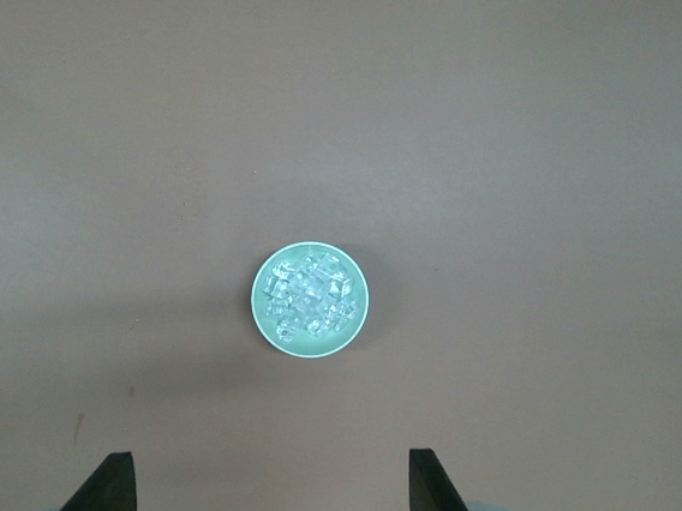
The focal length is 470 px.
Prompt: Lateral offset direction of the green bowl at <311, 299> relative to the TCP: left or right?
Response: The answer is right.

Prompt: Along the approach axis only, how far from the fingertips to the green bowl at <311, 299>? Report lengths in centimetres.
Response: 39.7 centimetres.

